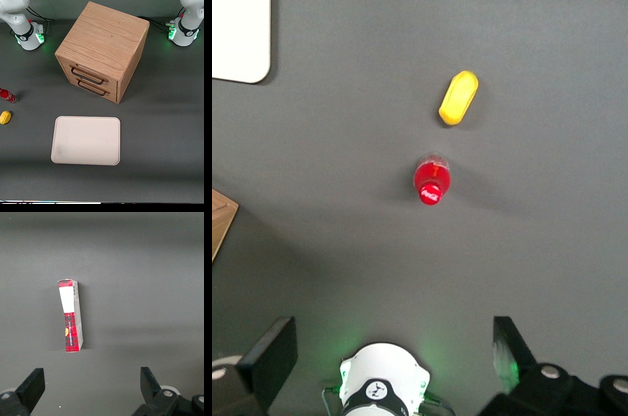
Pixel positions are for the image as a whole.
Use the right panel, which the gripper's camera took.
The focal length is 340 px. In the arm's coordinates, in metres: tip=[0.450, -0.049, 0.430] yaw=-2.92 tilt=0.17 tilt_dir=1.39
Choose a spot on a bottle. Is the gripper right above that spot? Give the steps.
Bottle: pixel (432, 182)
Spot straight below the gripper: (418, 192)
Error right in the picture ≈ 0.017 m
Error up in the picture ≈ 0.012 m
Picture right, in the arm's axes = (cos(yaw), sin(yaw)) = (cos(-2.92), sin(-2.92)) = (-0.976, -0.220)
Picture up, in the arm's axes = (-sin(yaw), cos(yaw)) = (0.220, -0.976)
Move = error right × picture right + error up × picture up = 0.017 × (-0.976, -0.220) + 0.012 × (0.220, -0.976) = (-0.014, -0.015) m
Target = tip + move = (0.450, -0.049) + (-0.014, -0.015) = (0.436, -0.064) m
Length of the move = √((-0.014)² + (-0.015)²) = 0.021 m
Lined up (within 0.02 m)? 0.021 ≥ 0.02, so no
